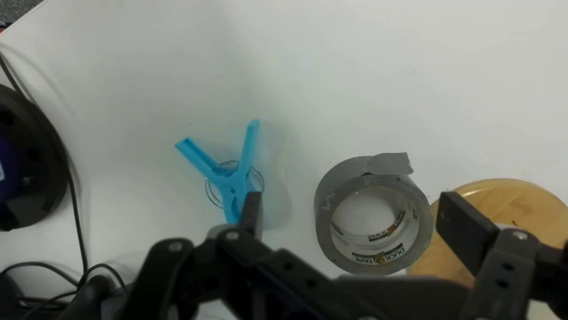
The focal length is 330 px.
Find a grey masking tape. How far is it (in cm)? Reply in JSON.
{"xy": [379, 252], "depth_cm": 31.4}
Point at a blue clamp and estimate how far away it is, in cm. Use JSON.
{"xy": [229, 179], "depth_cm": 31.1}
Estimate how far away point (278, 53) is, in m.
0.288
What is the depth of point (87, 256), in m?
0.372
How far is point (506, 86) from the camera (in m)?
0.287
